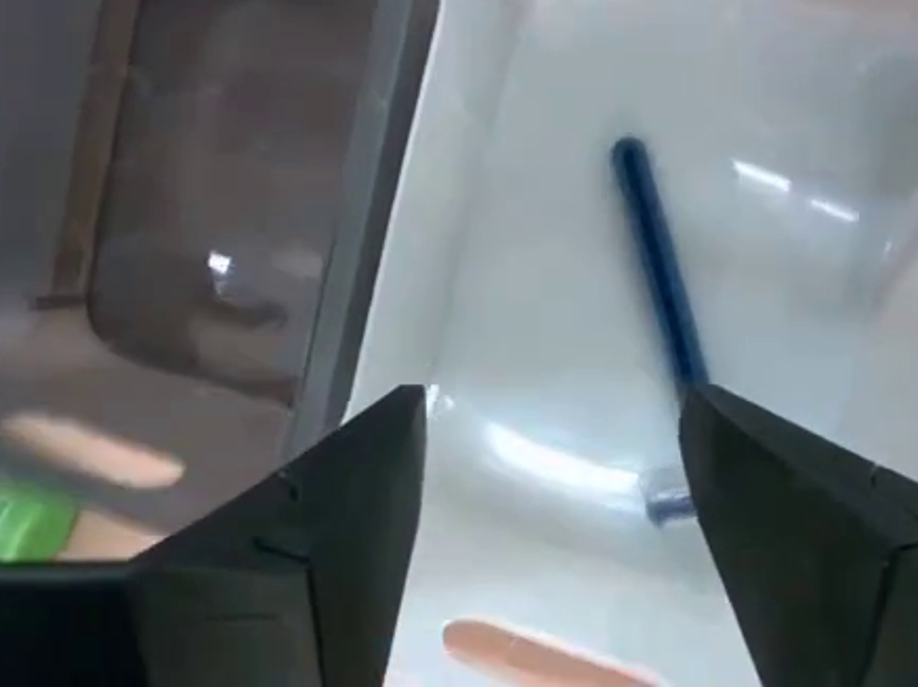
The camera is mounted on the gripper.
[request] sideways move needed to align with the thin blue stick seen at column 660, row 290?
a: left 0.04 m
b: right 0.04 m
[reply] b
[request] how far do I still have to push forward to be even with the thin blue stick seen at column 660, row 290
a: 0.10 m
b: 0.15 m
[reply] a
